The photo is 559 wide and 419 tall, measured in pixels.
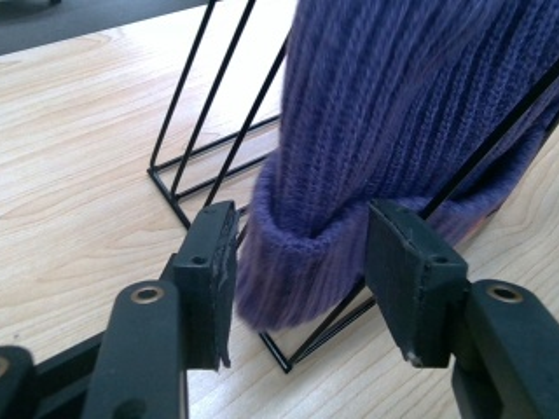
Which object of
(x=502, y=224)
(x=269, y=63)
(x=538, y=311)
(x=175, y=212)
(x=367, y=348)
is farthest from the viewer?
(x=269, y=63)

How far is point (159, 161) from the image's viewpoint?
0.871 feet

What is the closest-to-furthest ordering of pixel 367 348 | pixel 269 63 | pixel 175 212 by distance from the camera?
pixel 367 348 < pixel 175 212 < pixel 269 63

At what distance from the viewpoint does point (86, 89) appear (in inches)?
11.98

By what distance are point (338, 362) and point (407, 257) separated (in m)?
0.137

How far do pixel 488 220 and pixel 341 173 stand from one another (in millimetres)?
194

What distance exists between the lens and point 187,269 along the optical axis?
74 millimetres

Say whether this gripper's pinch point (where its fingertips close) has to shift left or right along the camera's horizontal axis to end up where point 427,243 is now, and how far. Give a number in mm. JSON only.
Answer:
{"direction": "right", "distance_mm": 25}

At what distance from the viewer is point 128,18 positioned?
1.455 m

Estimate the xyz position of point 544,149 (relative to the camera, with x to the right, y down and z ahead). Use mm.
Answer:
(217, -50, 319)

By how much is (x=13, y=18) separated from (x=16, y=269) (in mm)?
1645

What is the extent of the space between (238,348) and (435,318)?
5.54 inches

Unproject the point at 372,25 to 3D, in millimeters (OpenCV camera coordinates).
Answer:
(24, -47, 96)

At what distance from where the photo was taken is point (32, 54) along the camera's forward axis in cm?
32.6

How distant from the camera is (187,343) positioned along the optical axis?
75 mm

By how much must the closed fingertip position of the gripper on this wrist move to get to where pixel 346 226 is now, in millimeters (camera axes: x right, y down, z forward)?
(17, -1, 18)

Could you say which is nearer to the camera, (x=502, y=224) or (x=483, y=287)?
(x=483, y=287)

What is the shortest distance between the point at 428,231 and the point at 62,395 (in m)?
0.078

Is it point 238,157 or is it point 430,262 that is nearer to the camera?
point 430,262

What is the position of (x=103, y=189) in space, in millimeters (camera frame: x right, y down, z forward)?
(-117, -13, 247)

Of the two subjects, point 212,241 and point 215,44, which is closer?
point 212,241

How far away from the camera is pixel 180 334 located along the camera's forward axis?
0.063 metres

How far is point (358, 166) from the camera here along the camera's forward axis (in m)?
0.117

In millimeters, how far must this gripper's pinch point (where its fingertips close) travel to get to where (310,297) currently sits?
41

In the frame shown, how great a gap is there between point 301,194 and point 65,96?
0.266 meters

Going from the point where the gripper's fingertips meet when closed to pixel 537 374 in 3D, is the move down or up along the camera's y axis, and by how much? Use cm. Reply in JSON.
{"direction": "down", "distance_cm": 1.6}

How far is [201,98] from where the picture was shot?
1.023ft
